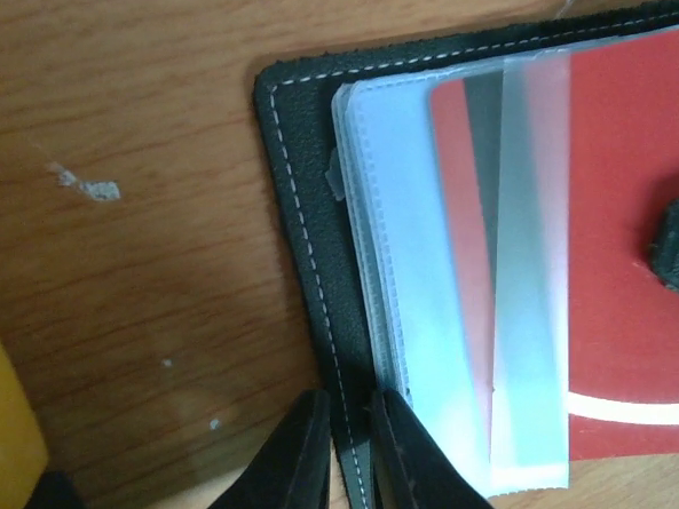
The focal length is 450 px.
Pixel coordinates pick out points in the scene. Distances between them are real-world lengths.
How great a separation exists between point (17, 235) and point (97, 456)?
4.4 centimetres

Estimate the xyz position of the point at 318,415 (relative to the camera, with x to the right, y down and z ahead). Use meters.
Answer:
(-0.004, 0.030, 0.082)

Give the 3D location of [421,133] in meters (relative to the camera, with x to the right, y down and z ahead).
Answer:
(0.015, -0.021, 0.079)

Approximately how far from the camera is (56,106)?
0.069 m

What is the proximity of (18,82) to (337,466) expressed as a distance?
0.310 feet

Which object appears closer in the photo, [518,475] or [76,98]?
[76,98]

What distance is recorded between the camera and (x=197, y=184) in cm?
7.8

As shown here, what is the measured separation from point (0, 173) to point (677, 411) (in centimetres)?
14.4

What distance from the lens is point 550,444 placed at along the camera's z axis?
0.102 m

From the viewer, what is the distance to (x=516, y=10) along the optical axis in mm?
88

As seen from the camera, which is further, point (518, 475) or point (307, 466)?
point (518, 475)

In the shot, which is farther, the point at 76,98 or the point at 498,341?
the point at 498,341

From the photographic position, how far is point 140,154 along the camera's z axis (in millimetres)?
74

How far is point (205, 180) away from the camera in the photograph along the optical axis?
7.8 cm

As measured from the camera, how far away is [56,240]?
2.90 inches

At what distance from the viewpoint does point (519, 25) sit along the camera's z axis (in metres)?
0.087

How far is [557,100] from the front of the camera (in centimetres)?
7.9

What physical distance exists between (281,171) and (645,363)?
88mm

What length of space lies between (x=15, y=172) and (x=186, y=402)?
0.050 m

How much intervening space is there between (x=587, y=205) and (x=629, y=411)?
5.2cm

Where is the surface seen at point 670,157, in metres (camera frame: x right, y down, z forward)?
(0.061, -0.018, 0.082)
